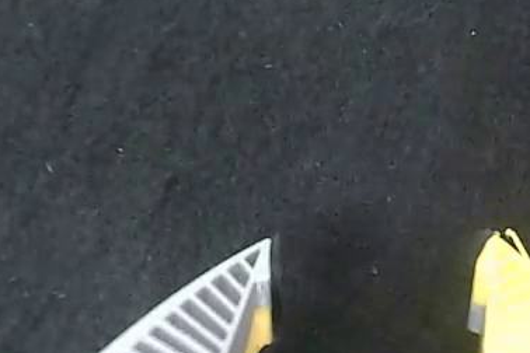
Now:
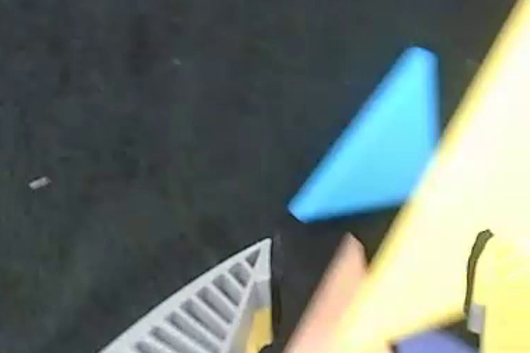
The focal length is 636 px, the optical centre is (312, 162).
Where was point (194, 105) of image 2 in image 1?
[380, 311]
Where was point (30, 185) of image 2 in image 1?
out of view
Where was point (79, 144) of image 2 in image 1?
hidden
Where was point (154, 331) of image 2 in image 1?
on the gripper
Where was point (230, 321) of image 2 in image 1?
on the gripper
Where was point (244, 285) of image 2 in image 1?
on the gripper
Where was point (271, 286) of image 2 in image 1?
on the gripper
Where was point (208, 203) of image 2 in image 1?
out of view
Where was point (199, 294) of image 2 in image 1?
on the gripper
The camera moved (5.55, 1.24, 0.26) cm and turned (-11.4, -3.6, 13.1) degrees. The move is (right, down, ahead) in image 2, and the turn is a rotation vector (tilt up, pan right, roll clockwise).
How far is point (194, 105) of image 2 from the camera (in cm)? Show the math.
Match in image 1: (380, 311)
Lens distortion: small
Corrected for the turn = (380, 311) rotated by (11.4, 3.6, -13.1) degrees = (436, 160)
Parallax in x = 436 - 194 = 242 px
Pixels from centre = 436 - 312 = 124 px
Depth = (focal length · move right - pixels from centre · move ahead) / parallax = (636 · 5.55 - 124 · 0.26) / 242 = (3529.8 - 32.24) / 242 = 3497.56 / 242 = 14.5 cm
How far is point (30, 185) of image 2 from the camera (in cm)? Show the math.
Match in image 1: out of view, so can't triangulate
Depth by eye ≈ 14.3 cm
